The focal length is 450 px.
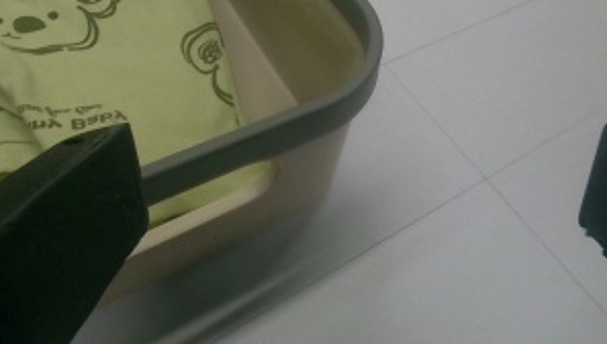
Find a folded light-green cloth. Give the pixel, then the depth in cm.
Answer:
[95, 48], 22.3 cm

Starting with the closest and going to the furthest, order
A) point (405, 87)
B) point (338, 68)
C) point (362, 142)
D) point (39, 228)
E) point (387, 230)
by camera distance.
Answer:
1. point (39, 228)
2. point (338, 68)
3. point (387, 230)
4. point (362, 142)
5. point (405, 87)

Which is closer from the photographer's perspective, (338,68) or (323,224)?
(338,68)

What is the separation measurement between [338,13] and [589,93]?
0.185 metres

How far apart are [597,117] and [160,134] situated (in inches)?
9.51

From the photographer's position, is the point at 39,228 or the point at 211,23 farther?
the point at 211,23

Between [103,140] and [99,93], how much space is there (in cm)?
14.0

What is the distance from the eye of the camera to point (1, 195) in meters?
0.066

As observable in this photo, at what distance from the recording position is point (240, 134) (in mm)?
129

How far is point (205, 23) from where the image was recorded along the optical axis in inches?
9.26

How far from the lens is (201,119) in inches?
8.26

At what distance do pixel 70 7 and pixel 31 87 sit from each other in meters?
0.059

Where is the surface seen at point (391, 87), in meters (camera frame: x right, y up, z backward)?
(0.052, 0.049, -0.257)

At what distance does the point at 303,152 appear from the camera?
15.6 cm

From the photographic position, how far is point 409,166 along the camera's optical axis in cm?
22.8

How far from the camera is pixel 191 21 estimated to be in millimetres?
234

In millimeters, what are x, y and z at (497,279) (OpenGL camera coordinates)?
(90, -50, -198)

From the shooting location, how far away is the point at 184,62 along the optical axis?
0.223 metres
